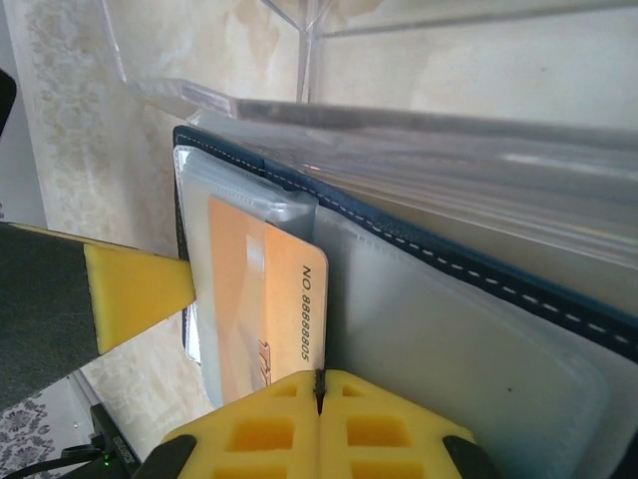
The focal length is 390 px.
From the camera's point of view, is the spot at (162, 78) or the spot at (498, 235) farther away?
The spot at (162, 78)
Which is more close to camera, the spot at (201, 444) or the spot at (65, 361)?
The spot at (201, 444)
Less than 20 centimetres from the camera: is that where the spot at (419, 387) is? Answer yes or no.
Yes
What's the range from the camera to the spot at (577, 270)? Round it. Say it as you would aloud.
Six centimetres
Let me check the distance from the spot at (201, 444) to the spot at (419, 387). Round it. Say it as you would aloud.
Five centimetres
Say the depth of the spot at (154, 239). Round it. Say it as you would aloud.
Twenty centimetres
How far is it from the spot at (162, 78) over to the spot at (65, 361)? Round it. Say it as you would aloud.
Eleven centimetres
